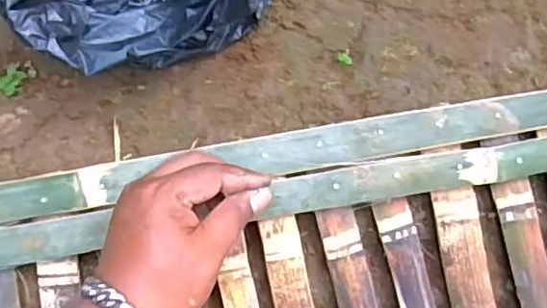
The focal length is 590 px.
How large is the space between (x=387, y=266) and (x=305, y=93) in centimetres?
15.2

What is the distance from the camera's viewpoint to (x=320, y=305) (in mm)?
474

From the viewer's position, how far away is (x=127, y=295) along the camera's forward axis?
345 millimetres

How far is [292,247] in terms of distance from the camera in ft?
1.515

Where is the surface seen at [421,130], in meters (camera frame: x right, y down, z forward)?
(0.115, -0.019, 0.469)

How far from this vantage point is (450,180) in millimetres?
467

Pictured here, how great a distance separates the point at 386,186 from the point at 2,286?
0.304 metres

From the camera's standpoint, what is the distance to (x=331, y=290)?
47.4cm

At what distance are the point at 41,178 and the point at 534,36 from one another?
41.8 cm

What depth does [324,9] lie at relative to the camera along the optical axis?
1.628 ft

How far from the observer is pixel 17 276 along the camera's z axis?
0.448m

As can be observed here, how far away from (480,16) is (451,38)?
32mm

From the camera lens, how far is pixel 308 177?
0.462 meters

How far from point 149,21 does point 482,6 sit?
0.280 metres

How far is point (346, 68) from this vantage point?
0.495 meters

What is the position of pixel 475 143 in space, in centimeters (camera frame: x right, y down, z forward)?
(16.2, -0.9, 48.8)

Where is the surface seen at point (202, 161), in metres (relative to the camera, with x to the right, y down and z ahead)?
(-0.048, 0.004, 0.393)
